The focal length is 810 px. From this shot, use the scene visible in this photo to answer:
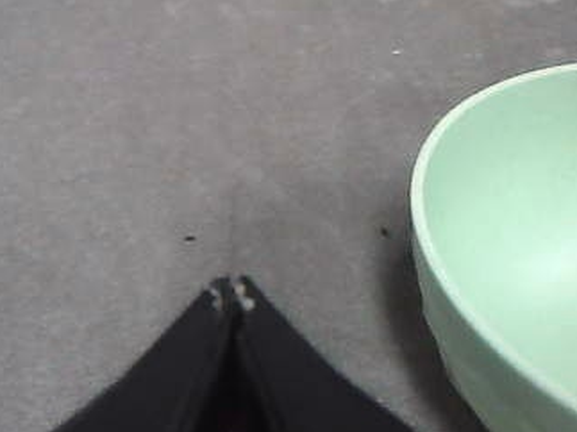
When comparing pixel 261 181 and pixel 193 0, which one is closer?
pixel 261 181

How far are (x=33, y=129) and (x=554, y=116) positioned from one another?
0.22 meters

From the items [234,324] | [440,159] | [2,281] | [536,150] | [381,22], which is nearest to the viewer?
[234,324]

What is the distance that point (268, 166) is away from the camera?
1.102 feet

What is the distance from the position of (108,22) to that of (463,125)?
0.25 metres

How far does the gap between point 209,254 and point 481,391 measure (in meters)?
0.13

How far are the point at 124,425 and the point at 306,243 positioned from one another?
0.716ft

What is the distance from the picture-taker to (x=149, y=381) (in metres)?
0.10

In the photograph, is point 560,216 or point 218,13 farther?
point 218,13

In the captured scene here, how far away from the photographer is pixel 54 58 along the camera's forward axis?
401mm

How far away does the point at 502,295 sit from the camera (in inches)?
10.27

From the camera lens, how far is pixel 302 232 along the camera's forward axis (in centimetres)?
30.7

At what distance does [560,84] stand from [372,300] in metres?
0.09

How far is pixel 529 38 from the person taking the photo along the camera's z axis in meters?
0.41

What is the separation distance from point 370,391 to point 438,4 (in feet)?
0.84

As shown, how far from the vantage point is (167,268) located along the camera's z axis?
0.29 m

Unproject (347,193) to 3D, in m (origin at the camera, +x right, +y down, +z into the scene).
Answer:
(0.023, -0.009, 0.323)

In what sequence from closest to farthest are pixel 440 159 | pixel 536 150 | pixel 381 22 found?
pixel 440 159
pixel 536 150
pixel 381 22

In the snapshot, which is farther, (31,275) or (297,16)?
(297,16)

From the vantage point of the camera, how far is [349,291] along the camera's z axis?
0.28m

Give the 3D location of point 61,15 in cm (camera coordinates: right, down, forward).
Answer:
(-12.6, -11.1, 43.6)

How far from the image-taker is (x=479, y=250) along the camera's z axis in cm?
25.4

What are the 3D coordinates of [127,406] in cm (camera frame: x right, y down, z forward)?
(-1.8, 2.1, 9.0)
